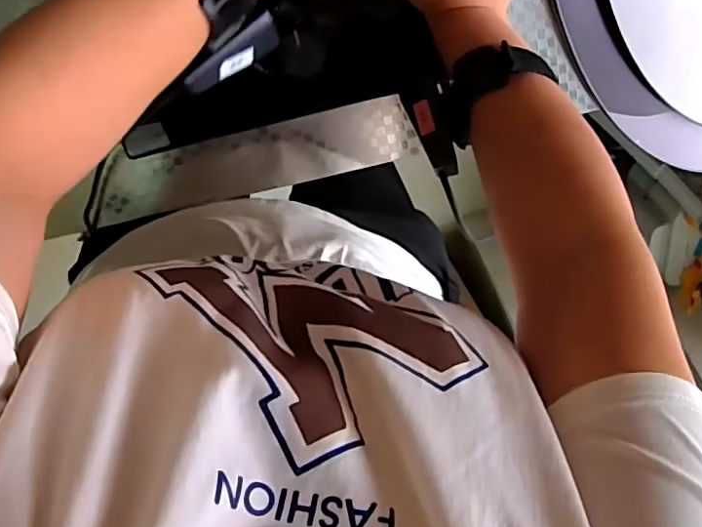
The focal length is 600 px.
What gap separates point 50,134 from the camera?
0.24 metres

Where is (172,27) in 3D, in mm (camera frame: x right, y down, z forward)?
(-87, -118, 273)

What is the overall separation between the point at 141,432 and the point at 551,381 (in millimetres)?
182

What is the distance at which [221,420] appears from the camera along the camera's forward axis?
19.4 cm

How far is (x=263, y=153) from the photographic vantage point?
557mm

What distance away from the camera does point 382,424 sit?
216 millimetres

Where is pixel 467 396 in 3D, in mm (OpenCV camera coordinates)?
(47, 53, 231)

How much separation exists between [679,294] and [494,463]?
2.975ft

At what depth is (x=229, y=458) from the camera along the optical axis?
18.8 centimetres

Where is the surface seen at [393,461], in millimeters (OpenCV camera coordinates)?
(18, 70, 205)

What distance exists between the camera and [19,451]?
165 millimetres

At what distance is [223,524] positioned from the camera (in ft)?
0.58

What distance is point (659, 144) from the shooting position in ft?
1.66

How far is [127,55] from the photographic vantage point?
0.26m
